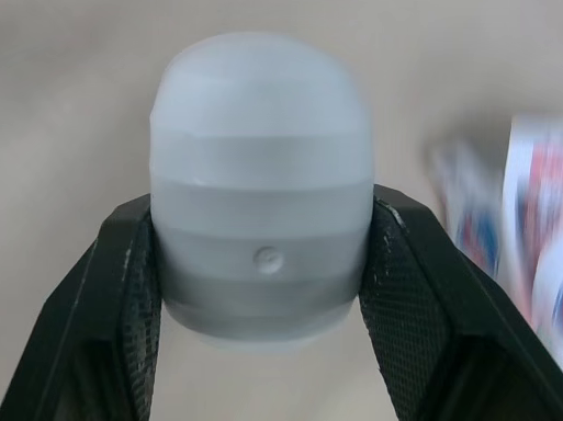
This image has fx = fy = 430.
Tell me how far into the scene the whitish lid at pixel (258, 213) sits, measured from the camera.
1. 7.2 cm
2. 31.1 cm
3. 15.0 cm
1

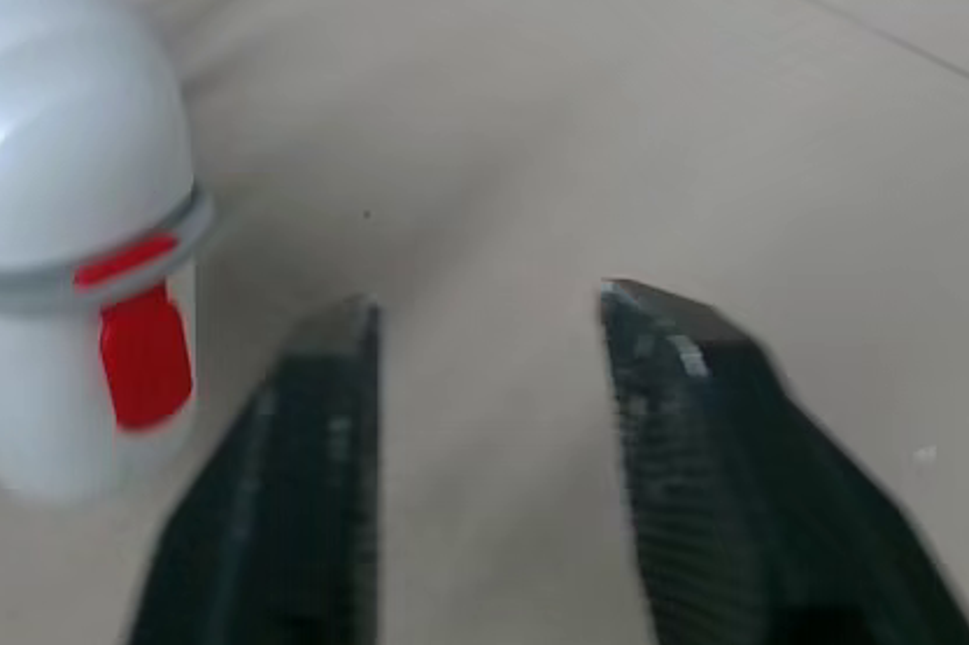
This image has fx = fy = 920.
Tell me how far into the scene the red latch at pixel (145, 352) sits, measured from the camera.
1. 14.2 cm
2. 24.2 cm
1

